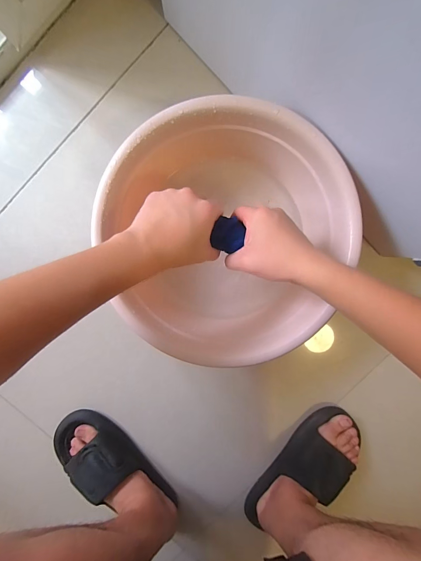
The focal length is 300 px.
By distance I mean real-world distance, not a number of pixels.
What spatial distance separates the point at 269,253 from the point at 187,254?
0.09 meters

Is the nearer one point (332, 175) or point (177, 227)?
point (177, 227)

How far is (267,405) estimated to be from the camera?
1.873 ft

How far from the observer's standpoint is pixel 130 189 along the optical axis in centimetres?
42.0

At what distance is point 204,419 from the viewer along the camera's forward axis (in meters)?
0.58

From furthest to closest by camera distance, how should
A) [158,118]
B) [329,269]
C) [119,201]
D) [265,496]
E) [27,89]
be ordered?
[27,89]
[265,496]
[119,201]
[158,118]
[329,269]

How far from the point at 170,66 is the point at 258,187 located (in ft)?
0.84

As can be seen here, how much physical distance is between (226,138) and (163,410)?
1.635 ft

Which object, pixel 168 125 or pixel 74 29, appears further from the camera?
pixel 74 29

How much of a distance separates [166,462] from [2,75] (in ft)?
2.44

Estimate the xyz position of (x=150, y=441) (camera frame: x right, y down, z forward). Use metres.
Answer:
(-0.116, 0.314, 0.576)

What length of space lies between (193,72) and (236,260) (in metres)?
0.37

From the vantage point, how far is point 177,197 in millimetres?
333

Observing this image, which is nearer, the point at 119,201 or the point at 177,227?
the point at 177,227

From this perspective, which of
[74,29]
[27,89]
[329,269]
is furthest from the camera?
[27,89]

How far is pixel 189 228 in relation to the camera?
32.5 cm

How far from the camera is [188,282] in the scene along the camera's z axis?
1.741 ft

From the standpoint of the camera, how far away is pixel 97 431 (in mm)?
538

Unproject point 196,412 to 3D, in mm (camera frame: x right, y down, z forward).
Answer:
(-28, 258, 577)

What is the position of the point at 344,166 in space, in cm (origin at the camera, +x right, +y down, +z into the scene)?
(17.4, -14.9, 38.4)

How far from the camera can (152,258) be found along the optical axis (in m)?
0.31

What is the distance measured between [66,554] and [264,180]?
1.673 ft

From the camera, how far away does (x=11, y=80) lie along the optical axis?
0.50m
